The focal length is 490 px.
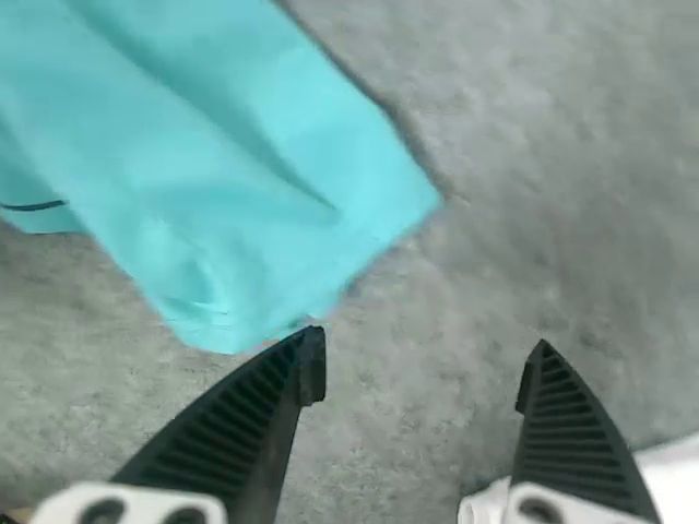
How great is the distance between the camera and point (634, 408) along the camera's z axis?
265 mm

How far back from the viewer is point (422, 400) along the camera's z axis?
256 mm

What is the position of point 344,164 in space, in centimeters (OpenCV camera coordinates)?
(-0.7, -4.3, 21.7)

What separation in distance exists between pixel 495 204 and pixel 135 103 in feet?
0.527

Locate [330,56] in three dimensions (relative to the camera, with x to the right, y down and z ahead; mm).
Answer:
(-12, -85, 204)

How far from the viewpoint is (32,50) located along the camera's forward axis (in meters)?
0.194

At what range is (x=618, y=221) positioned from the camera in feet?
0.765

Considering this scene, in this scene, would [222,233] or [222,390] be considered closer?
[222,390]

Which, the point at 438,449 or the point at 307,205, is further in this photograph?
the point at 438,449

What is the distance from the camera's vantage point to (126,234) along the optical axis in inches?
8.36

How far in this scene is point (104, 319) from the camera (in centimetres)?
23.1

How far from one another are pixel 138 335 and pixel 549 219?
20.2 centimetres

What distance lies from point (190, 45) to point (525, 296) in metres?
0.187

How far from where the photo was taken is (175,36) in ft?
0.648

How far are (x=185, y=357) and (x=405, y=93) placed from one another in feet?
0.527

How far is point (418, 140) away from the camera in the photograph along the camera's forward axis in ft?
0.709

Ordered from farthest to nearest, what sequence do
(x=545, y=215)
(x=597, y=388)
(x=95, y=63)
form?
(x=597, y=388), (x=545, y=215), (x=95, y=63)

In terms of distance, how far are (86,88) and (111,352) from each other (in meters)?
0.119

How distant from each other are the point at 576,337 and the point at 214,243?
7.19 inches

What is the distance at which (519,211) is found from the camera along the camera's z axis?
0.229 m

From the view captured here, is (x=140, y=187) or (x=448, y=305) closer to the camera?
(x=140, y=187)

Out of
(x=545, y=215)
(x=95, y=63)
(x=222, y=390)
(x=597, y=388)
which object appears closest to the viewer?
(x=222, y=390)

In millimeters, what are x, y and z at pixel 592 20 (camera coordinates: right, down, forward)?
(97, -102, 207)
